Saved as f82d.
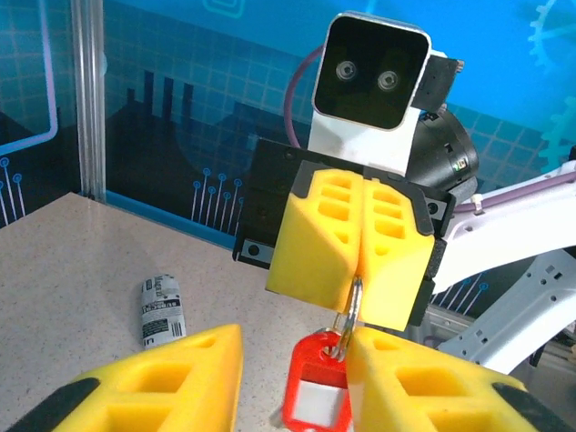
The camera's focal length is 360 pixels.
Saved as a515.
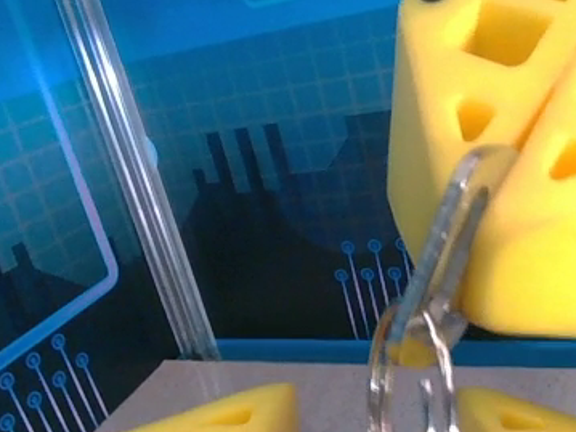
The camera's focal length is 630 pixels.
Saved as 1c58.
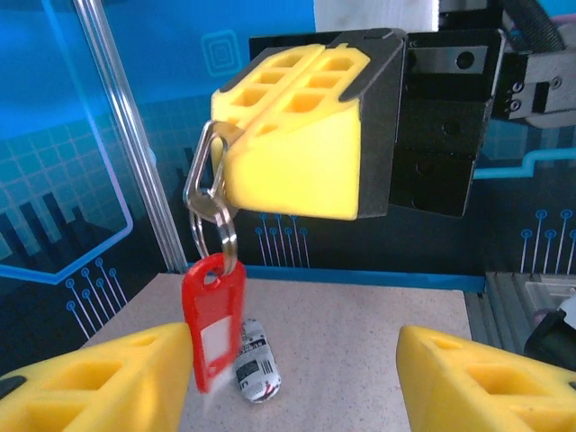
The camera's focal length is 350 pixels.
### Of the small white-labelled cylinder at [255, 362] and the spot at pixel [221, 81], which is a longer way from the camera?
The spot at pixel [221, 81], it's more distant.

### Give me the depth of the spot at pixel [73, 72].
67.2 cm, roughly.

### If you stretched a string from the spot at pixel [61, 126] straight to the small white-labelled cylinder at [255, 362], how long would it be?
About 55.6 cm, straight-line.

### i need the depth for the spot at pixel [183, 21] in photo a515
Around 76.1 cm.

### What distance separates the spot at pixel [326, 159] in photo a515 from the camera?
It's about 75.1 cm away.

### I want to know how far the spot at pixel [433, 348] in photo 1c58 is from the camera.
Roughly 7.5 cm.

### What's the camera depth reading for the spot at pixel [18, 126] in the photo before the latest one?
Approximately 74.0 cm.

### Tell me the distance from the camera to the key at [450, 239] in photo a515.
The depth is 6.1 cm.

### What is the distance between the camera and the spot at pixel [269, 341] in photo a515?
90.8 cm.

